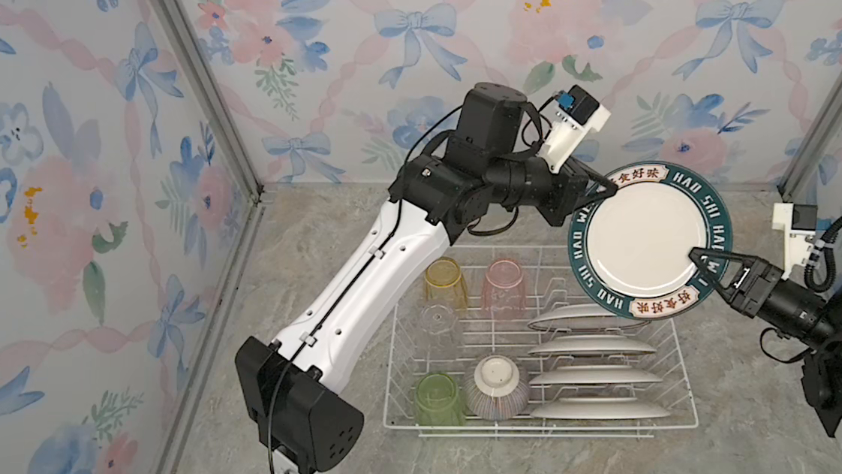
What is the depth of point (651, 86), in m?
1.07
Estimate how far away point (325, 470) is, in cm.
51.5
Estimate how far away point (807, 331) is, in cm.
64.1
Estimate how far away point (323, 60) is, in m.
1.03
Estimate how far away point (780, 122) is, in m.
1.14
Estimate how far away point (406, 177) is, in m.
0.55
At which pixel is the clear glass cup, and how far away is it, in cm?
(437, 329), 86.4 cm
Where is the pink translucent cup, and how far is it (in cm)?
(501, 299), 95.9 cm
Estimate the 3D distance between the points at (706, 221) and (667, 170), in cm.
8.3
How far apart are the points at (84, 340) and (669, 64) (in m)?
1.03
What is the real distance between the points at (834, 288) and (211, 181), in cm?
125.6
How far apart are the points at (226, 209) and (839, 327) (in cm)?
110.1
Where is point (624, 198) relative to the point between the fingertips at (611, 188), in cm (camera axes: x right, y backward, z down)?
1.6, -0.1, 1.3
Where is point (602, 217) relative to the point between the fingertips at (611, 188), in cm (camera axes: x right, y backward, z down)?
-1.1, 0.0, 3.7
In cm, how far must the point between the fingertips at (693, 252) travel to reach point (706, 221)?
4.1
